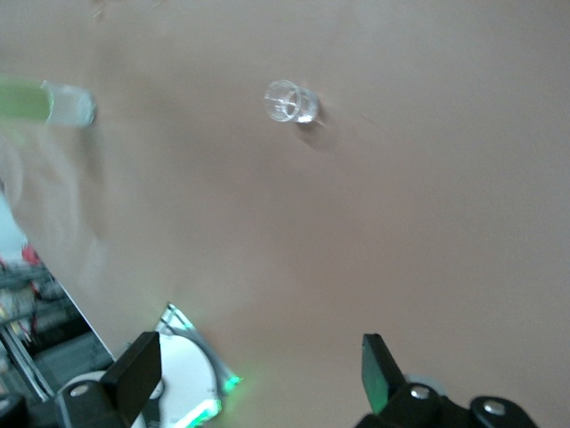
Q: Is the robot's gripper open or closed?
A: It is open.
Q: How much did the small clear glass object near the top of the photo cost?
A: The photo can't tell us what the small clear glass object cost.
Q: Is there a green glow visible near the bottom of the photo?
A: Yes, a green glow is visible near the bottom.
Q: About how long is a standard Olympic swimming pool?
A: A standard Olympic swimming pool is 50 metres long.
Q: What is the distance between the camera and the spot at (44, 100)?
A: Maybe 0.619 m.
